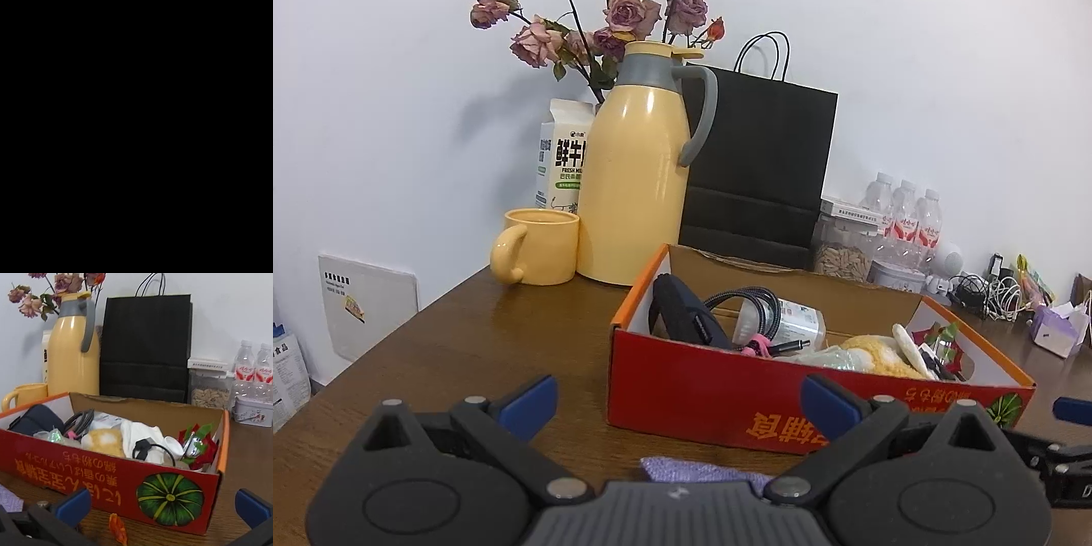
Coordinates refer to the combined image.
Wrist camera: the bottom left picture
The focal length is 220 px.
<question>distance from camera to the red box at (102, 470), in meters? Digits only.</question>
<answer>0.194</answer>
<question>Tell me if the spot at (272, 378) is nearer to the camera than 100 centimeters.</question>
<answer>Yes</answer>
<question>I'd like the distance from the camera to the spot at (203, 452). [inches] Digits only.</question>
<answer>10.4</answer>
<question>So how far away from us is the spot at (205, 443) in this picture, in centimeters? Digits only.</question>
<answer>26.6</answer>
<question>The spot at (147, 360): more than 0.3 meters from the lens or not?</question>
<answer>Yes</answer>
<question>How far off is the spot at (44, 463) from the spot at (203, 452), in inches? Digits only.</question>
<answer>7.4</answer>
